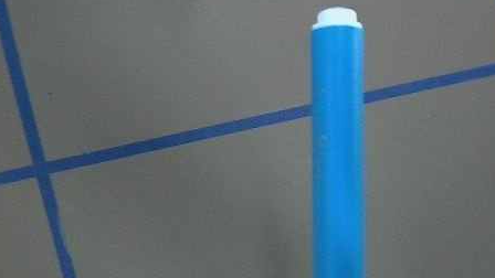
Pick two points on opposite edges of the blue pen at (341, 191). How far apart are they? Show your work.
Real span ≈ 1.4 cm
Edges: (312, 191), (362, 191)
Apparent span = 362 − 312 = 50 px
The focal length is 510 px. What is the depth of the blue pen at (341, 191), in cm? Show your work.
Depth = focal length × real span ÷ apparent span = 510 × 1.4 ÷ 50 = 14.3 cm
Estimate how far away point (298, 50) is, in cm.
41.6
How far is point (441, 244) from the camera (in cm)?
45.8
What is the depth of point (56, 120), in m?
0.396
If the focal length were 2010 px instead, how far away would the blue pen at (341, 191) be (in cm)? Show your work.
Depth = focal length × real span ÷ apparent span = 2010 × 1.4 ÷ 50 = 56.3 cm
